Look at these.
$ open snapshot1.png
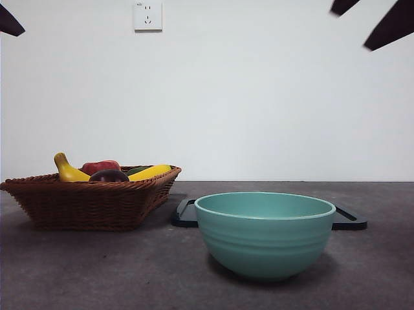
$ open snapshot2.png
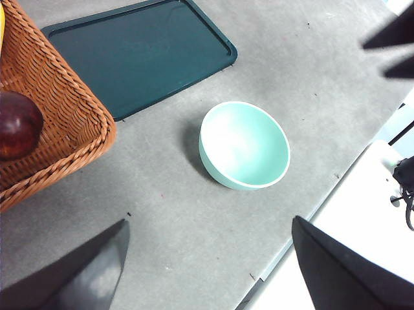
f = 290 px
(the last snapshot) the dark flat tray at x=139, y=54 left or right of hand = Left
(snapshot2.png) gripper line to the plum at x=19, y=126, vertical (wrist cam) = Up: 0.2cm
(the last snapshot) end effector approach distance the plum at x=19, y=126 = 15.6cm
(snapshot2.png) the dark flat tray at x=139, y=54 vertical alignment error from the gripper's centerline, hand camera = Up: 5.9cm
